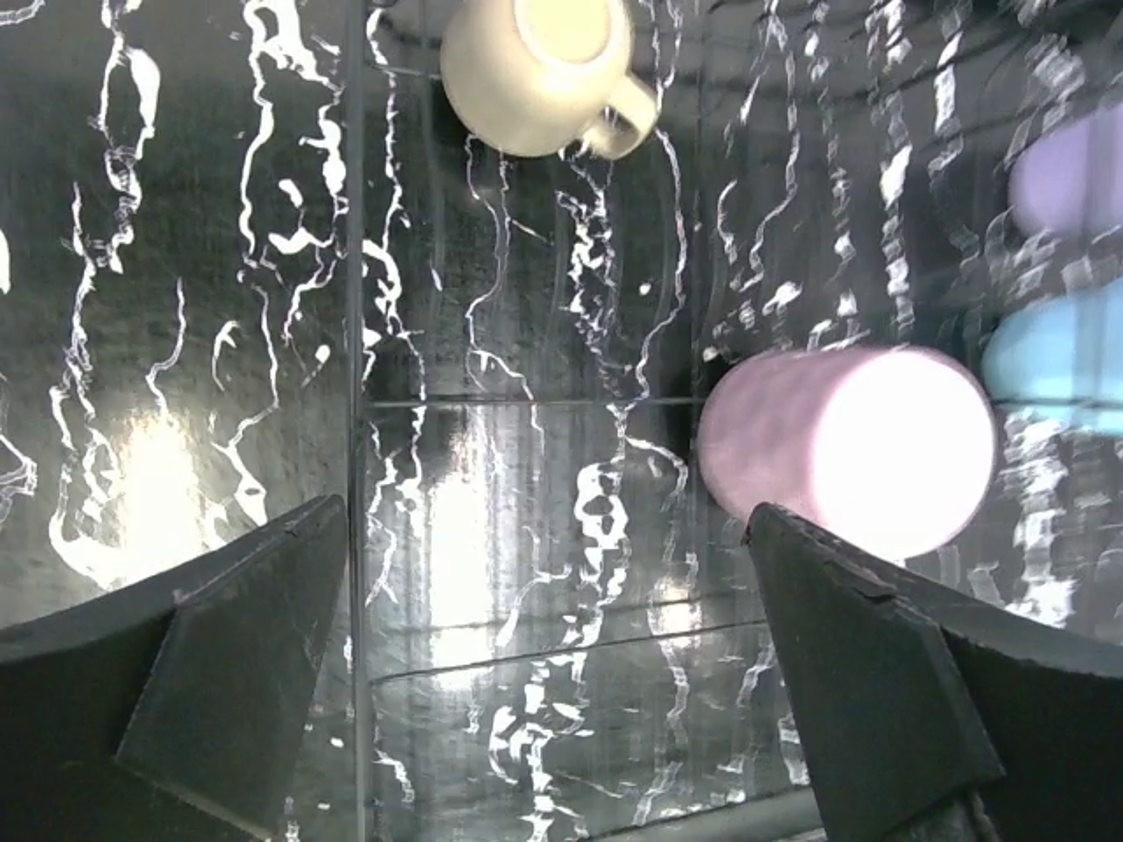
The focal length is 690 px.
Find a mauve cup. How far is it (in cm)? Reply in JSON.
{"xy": [867, 439], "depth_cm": 25.6}
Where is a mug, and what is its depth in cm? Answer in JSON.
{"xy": [532, 69], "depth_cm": 23.7}
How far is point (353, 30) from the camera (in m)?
0.288
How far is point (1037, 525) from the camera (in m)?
0.443
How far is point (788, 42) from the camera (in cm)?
35.6
